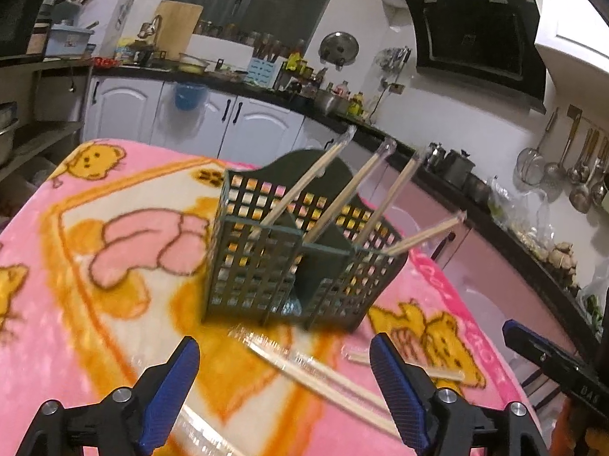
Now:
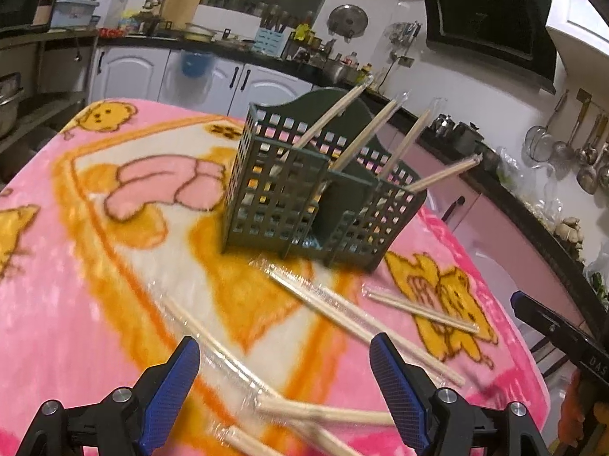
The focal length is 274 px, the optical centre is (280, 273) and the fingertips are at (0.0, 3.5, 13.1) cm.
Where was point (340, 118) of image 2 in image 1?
[320, 179]
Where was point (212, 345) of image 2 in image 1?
[191, 418]
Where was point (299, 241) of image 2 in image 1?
[278, 309]
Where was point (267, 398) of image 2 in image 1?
out of view
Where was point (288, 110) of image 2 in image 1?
[265, 174]
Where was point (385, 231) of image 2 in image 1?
[366, 293]
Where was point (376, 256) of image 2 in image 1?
[357, 316]
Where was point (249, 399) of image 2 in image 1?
out of view
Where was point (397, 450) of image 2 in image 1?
out of view
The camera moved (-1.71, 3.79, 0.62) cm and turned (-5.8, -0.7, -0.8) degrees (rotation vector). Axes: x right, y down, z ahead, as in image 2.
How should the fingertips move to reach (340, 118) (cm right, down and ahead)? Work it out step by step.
Same point in image 1: (320, 179)
Lens distortion: too large to triangulate
Estimated depth ~ 23.9 cm
Right of the camera ~ 6.0 cm
Down from the camera ~ -15.6 cm
Offset = (right, down, depth) - fingertips = (6.0, -15.6, 23.9) - (0.0, 3.5, 13.1) = (6.0, -19.1, 10.8) cm
Would the fingertips close on that exact spot? no
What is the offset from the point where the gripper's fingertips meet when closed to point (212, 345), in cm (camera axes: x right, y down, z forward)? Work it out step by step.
Same point in image 1: (191, 418)
Lens distortion: too large to triangulate
Estimated depth ~ 17.5 cm
Right of the camera ~ -4.5 cm
Down from the camera ~ 4.8 cm
Offset = (right, down, depth) - fingertips = (-4.5, 4.8, 17.5) - (0.0, 3.5, 13.1) = (-4.5, 1.3, 4.4) cm
Would the fingertips close on that exact spot? no
